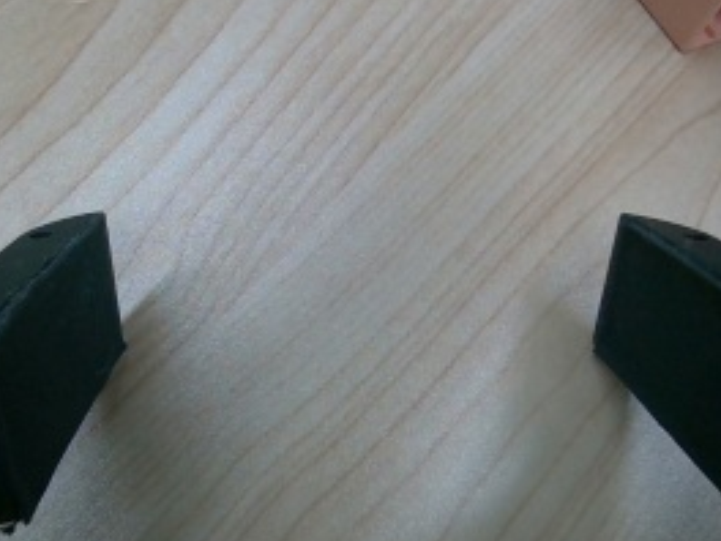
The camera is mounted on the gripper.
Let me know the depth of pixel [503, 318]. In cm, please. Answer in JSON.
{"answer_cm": 10.5}
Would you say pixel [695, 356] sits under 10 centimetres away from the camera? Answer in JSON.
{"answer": true}
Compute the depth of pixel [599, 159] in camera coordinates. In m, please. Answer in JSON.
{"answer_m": 0.119}
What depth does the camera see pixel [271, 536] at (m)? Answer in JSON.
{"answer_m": 0.089}
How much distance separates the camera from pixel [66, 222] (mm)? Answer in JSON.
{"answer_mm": 86}
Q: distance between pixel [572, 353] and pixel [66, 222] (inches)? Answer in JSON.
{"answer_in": 3.3}
